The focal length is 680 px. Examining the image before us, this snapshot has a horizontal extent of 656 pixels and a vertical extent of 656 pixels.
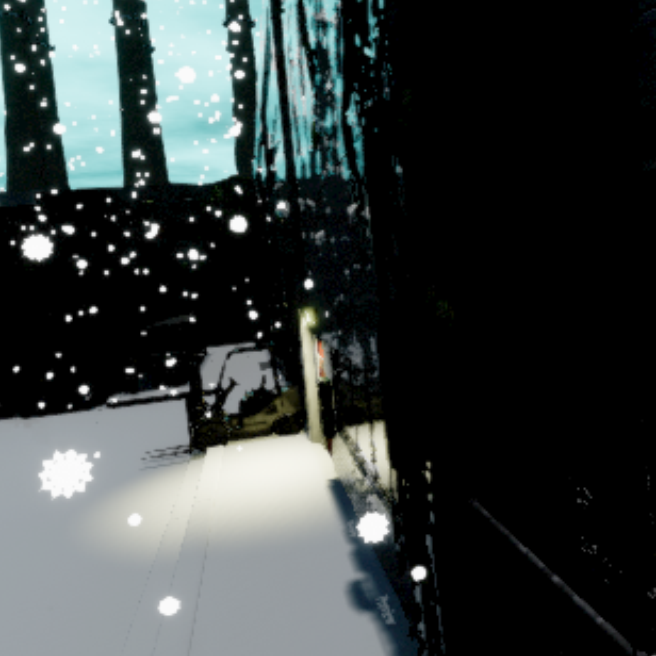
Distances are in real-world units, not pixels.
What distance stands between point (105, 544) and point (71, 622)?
2.71 m

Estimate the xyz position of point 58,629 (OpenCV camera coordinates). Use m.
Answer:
(-2.95, 3.42, 8.95)

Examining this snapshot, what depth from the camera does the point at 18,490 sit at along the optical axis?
1611 centimetres

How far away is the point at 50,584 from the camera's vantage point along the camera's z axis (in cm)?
1042

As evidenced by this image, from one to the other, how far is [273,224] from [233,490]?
14.9 m

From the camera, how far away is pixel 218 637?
24.3ft

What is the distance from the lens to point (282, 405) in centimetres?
1654

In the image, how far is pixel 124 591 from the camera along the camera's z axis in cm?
974

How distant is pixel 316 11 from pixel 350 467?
6.56 meters

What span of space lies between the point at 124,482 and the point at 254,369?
53.2 ft

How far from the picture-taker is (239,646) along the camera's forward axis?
23.5ft

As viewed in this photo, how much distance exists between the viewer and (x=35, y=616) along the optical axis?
9.43 meters

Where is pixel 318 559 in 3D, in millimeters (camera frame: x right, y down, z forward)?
(-14, 2858, 8988)

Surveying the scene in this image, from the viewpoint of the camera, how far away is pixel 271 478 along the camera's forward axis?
13.1 m

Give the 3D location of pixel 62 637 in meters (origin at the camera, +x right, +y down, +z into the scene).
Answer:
(-2.82, 3.42, 8.70)

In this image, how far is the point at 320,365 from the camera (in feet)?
46.5

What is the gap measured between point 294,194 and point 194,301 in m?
33.6
